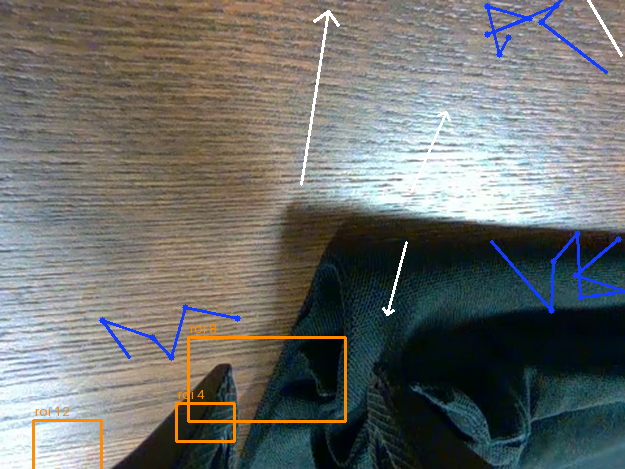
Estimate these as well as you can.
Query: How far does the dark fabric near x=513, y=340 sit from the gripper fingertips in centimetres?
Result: 7.8
